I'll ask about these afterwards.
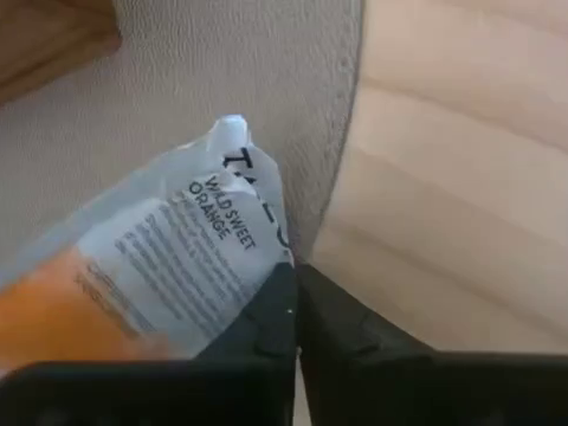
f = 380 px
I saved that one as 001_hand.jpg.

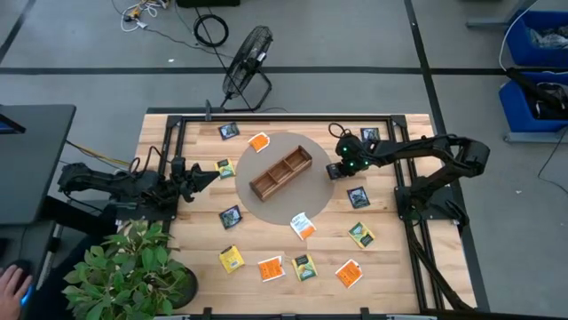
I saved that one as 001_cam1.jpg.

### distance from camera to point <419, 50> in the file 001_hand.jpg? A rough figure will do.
~9cm

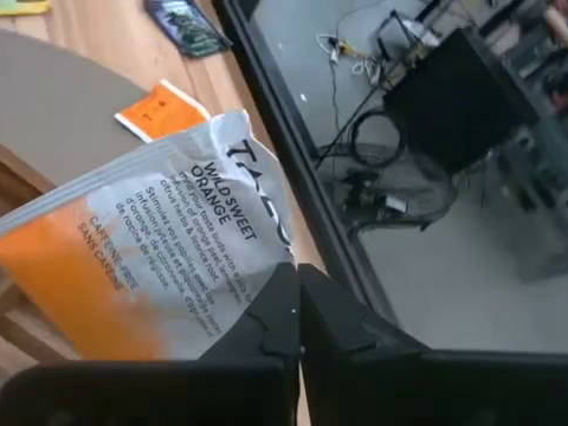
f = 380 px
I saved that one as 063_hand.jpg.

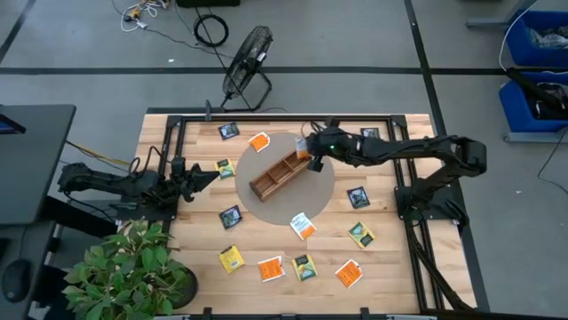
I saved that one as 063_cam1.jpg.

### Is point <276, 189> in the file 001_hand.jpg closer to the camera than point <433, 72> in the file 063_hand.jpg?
yep

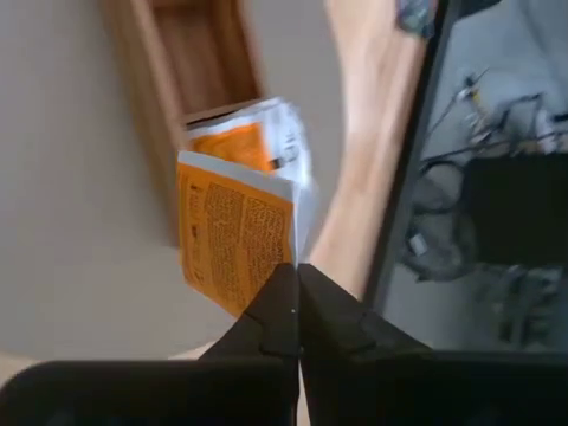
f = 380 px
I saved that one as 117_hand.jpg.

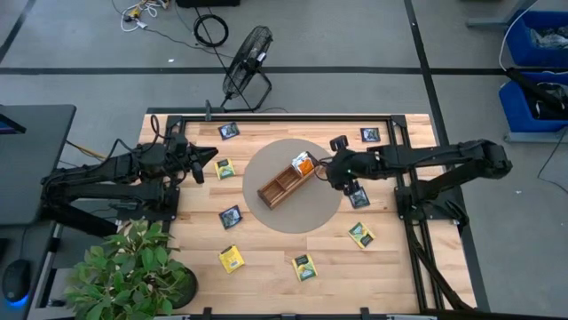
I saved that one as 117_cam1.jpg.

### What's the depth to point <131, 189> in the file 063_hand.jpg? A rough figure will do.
~10cm

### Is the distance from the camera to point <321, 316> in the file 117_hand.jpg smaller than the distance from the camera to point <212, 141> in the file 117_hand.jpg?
yep

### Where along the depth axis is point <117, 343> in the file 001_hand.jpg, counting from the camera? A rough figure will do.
~10cm

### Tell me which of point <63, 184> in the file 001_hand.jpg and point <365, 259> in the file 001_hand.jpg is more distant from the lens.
point <63, 184> in the file 001_hand.jpg

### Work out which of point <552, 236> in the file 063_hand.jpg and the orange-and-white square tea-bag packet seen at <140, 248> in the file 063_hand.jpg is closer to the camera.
the orange-and-white square tea-bag packet seen at <140, 248> in the file 063_hand.jpg

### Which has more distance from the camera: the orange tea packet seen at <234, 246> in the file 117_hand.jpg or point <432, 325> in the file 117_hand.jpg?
point <432, 325> in the file 117_hand.jpg

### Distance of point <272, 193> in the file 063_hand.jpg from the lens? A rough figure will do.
~11cm

